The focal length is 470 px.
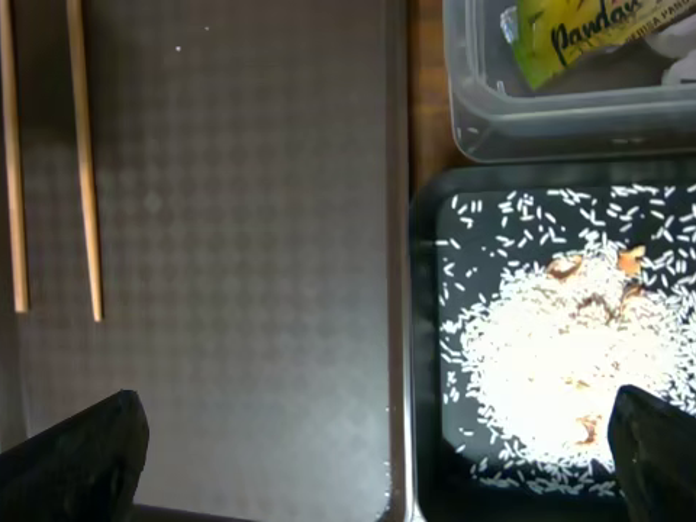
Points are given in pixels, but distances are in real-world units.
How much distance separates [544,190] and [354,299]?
121 mm

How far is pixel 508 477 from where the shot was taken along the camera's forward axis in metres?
0.260

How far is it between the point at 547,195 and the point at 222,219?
0.190 meters

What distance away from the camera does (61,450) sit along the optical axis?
0.242 feet

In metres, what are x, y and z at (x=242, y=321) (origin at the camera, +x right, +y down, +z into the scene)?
(-0.065, 0.038, 0.298)

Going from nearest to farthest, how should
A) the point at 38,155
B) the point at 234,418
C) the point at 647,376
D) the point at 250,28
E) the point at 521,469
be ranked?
1. the point at 647,376
2. the point at 521,469
3. the point at 250,28
4. the point at 234,418
5. the point at 38,155

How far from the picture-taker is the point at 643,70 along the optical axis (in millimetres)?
213

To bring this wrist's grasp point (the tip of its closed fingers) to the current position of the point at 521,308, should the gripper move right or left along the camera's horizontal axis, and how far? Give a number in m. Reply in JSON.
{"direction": "right", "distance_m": 0.090}

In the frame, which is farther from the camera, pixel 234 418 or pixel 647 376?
pixel 234 418

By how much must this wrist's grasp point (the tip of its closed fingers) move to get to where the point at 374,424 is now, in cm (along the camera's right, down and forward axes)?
(1.2, 6.2, 18.4)

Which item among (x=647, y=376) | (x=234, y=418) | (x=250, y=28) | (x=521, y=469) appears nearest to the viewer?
(x=647, y=376)

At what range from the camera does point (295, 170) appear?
0.280m

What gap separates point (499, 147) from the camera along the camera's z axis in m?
0.245

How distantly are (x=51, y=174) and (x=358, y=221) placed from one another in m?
0.221

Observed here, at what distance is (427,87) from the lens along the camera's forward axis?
0.838 feet

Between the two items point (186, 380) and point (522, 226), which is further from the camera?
point (186, 380)

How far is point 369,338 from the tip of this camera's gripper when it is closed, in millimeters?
181

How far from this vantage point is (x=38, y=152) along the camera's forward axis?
33.1cm

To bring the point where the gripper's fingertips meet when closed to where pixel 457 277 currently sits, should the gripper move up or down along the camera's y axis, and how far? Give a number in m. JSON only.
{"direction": "up", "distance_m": 0.025}

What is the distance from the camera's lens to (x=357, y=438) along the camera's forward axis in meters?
0.283

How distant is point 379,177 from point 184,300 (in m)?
0.149

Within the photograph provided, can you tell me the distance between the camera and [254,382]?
0.299 metres

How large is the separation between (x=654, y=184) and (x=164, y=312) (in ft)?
0.971

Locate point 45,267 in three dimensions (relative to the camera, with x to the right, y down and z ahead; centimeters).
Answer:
(-21.2, 0.5, 33.7)

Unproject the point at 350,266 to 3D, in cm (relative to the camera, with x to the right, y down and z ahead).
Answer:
(0.2, 0.3, 27.5)

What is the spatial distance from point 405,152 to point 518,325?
11.3 cm
